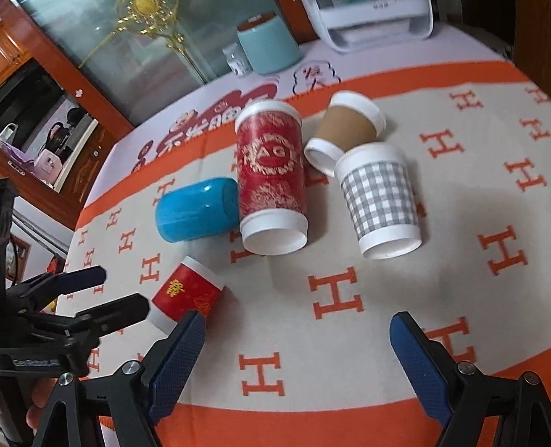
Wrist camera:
### Need depth of point 298,409 from the camera. No need to be exact. Don't use digits.
Nineteen centimetres.

### Give the pixel coordinates of the brown cup.
345,129

### Are the camera and the blue cup more than 60 centimetres apart?
Nope.

### Find a grey checked cup and give the pixel.
380,199

### Point to a small red cup.
184,295

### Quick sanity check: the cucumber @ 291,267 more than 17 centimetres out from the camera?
Not in the image.

